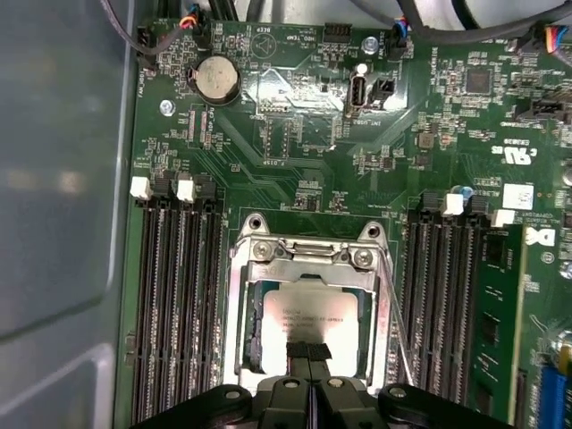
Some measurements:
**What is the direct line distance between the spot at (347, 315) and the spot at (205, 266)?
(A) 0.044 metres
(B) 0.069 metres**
(B)

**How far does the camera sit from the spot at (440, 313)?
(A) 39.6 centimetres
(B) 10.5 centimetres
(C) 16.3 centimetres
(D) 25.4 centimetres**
(C)

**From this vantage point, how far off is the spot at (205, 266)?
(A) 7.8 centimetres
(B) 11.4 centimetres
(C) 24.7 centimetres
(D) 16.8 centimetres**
(D)

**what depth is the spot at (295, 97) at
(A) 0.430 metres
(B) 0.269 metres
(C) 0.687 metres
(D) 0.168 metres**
(D)

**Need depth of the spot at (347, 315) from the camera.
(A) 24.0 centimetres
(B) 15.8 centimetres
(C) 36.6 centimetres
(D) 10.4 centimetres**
(B)

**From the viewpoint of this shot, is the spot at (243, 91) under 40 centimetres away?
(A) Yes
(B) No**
(A)

